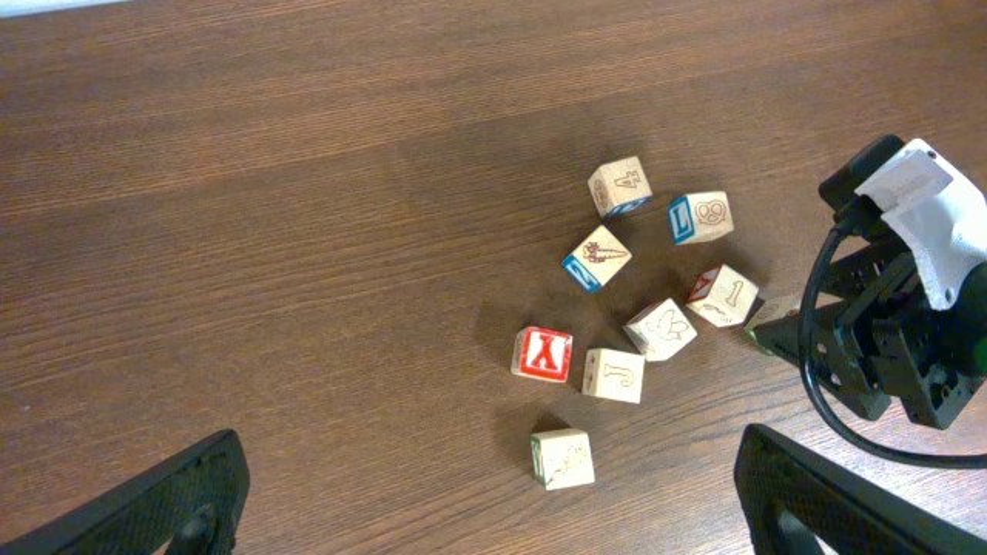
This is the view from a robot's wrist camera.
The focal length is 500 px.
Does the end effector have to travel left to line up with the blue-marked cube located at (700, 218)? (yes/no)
No.

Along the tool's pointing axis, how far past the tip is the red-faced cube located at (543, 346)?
Around 0.19 m.

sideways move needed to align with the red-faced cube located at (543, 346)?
Right by 0.03 m.

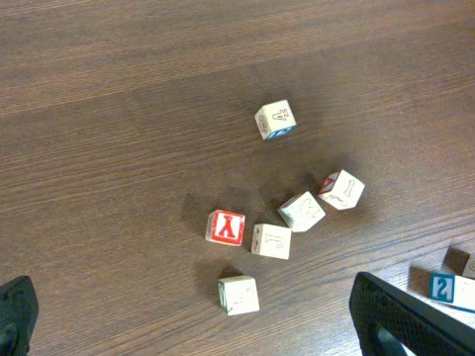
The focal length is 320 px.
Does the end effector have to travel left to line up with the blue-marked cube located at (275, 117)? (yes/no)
No.

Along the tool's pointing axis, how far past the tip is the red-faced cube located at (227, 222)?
Around 0.19 m.

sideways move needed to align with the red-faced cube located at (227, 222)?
Right by 0.03 m.

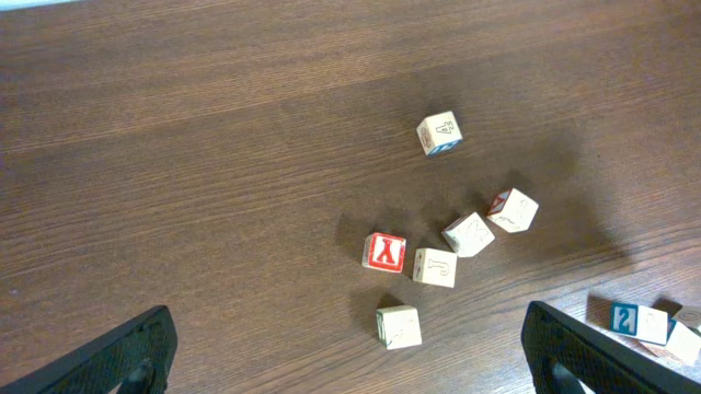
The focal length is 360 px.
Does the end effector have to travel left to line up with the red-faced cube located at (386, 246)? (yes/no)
No.

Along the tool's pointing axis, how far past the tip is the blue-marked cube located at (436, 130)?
Around 0.27 m.

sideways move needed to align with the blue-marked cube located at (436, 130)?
Right by 0.08 m.

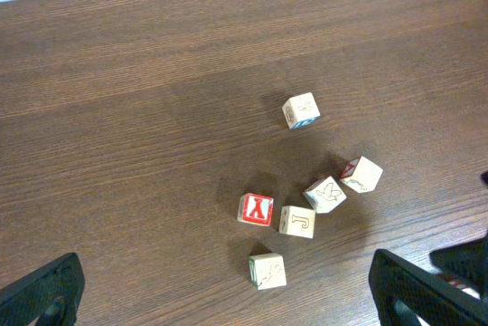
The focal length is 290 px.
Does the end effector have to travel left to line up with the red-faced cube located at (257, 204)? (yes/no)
No.

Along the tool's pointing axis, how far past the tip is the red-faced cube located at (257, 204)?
Around 0.19 m.

